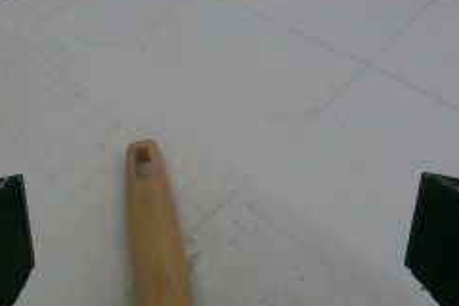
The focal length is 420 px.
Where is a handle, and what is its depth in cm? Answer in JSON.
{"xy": [161, 261], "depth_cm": 16.4}
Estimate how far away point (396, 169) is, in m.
0.198
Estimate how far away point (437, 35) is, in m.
0.251
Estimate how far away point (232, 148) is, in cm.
21.4
